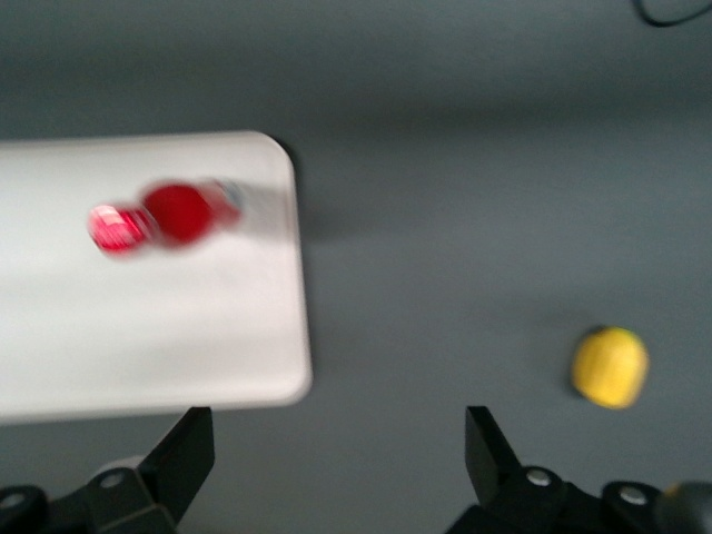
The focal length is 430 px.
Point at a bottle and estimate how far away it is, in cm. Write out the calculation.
Pixel: (174, 214)
Edge pixels: (160, 183), (168, 247)
Size in pixels = √((168 − 160)² + (247 − 183)²) = 64 px
Physical size ≈ 3.9 cm
Depth = focal length × physical size / size in pixels = 430 × 3.9 / 64 = 26.2 cm
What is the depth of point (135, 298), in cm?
41.8
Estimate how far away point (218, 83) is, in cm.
38.1
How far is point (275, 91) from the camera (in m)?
0.385
